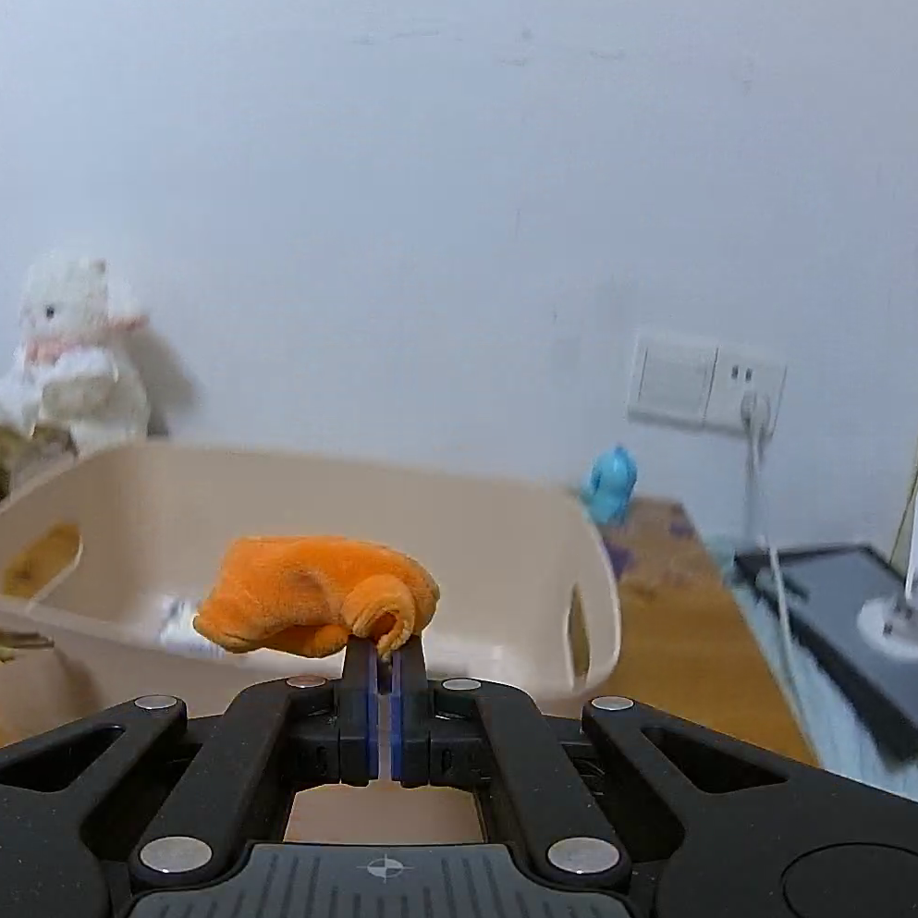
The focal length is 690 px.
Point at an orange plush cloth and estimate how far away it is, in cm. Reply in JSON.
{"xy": [283, 593], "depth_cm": 14.2}
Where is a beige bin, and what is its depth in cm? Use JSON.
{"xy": [529, 605], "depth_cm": 40.1}
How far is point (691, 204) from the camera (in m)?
0.59
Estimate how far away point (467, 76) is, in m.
0.57
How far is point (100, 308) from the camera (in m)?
0.62
